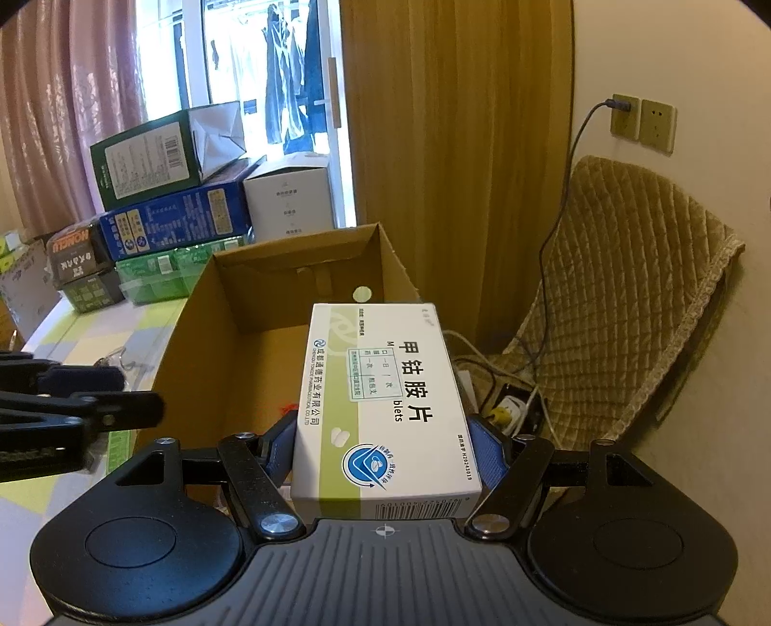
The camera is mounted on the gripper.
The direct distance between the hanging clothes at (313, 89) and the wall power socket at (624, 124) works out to 185.4 cm.
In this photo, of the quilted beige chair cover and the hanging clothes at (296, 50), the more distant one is the hanging clothes.
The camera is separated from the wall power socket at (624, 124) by 48.0 cm.
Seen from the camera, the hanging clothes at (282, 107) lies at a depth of 172.6 cm.
